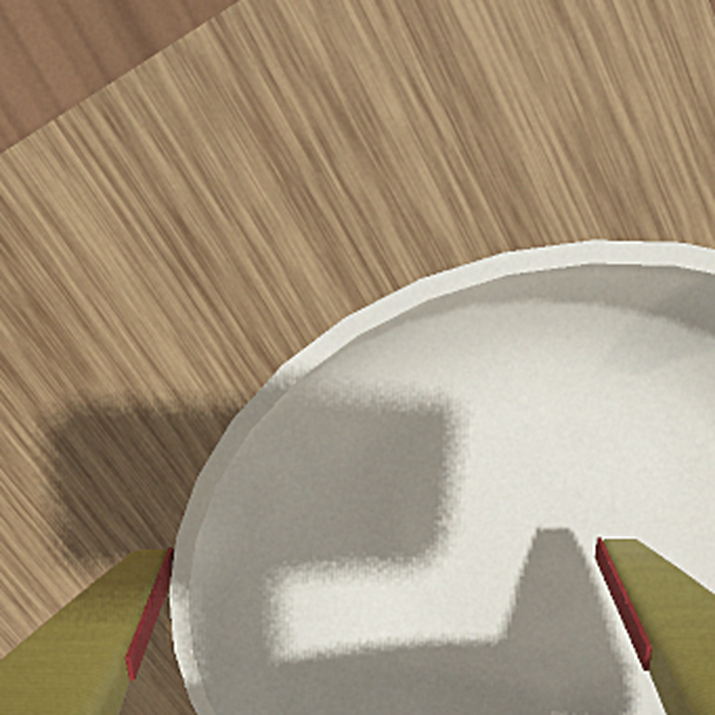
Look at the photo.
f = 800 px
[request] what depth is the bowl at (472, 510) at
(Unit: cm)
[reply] about 15.5 cm
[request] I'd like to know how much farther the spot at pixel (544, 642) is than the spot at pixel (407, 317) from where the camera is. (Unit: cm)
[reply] about 4.6 cm
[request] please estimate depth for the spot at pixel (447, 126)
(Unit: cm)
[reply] about 13.2 cm
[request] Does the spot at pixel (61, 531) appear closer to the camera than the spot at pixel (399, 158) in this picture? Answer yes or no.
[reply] no
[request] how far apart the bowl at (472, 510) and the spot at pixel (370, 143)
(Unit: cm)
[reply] about 7.1 cm
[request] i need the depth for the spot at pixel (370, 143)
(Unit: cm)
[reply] about 13.4 cm
